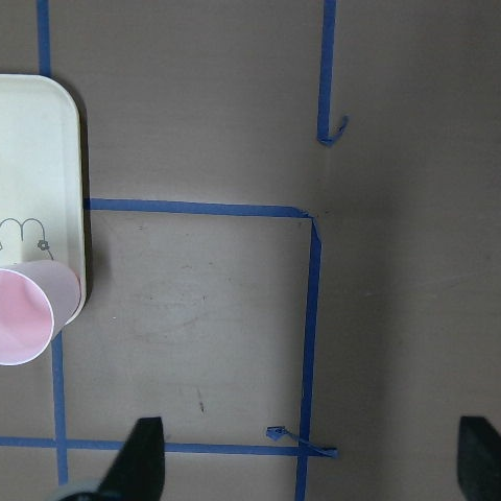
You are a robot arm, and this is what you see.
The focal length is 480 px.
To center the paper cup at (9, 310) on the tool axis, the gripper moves 25.0 cm left and 2.3 cm down.
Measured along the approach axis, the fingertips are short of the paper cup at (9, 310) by 26.1 cm.
